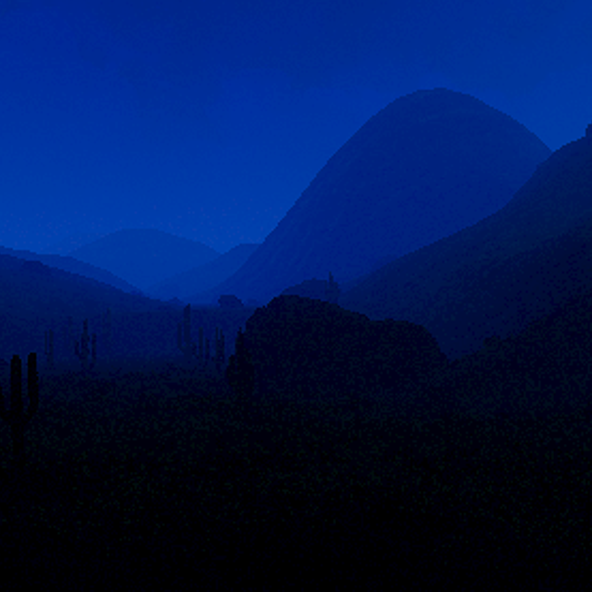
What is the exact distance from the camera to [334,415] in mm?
26372

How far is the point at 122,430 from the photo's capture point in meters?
22.2

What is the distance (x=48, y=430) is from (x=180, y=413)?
5.86 metres

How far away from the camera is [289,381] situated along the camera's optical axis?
37177 mm

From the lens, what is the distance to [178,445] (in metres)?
20.0

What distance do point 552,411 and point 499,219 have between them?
204 feet

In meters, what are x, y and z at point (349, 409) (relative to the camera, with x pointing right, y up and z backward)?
(1.97, -4.52, -28.14)

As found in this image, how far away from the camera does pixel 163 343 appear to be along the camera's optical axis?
78126mm

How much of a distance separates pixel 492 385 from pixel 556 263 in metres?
21.1

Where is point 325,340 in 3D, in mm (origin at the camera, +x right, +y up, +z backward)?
(1402, -2393, -37359)

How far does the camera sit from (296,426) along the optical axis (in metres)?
23.5

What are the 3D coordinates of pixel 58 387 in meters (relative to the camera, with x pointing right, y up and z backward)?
(-12.90, -5.02, -35.54)

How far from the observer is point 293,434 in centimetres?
2233

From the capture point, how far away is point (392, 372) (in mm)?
36443

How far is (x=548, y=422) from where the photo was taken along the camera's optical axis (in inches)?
1006
